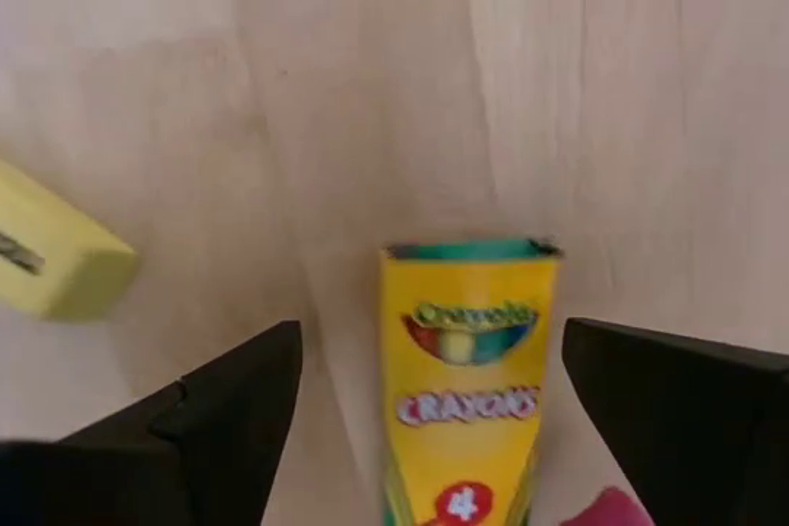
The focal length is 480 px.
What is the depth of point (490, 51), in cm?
9.9
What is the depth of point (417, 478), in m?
0.100
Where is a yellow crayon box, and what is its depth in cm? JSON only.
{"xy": [468, 383], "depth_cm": 9.6}
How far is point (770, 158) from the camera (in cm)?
11.0
